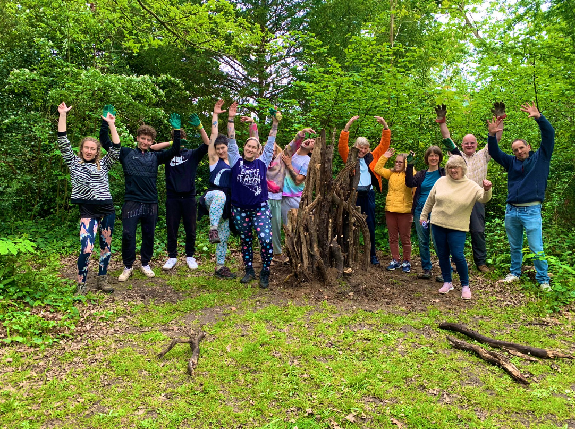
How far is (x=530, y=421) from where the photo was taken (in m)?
2.35

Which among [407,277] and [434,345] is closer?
[434,345]

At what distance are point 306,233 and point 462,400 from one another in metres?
2.87

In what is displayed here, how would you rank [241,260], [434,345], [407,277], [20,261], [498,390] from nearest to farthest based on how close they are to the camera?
[498,390], [434,345], [20,261], [407,277], [241,260]

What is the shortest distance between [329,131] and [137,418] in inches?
268

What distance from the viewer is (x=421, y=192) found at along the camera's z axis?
556 centimetres

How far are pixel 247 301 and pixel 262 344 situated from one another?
113 centimetres

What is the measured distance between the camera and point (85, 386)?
266 cm

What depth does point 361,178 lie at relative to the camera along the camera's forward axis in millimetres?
5914

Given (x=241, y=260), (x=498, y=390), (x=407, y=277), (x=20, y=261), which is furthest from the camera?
(x=241, y=260)

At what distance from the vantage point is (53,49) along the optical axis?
300 inches

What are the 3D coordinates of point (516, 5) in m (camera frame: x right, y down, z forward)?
(4.17, -3.80, 6.21)

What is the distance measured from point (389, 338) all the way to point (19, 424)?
3.02 metres

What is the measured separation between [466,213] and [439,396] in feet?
8.61

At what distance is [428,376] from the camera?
2.81m

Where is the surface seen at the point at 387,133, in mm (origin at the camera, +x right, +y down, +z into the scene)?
(1712, -1388, 5859)

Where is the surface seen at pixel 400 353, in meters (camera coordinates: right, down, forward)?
(1.05, 1.29, 3.17)

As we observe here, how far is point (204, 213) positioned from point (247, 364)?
2.80m

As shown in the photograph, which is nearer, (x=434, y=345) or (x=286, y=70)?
(x=434, y=345)

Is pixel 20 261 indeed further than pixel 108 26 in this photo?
No

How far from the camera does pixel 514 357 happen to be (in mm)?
3152

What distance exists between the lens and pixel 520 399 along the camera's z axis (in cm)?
256

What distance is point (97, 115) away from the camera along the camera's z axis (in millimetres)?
6844
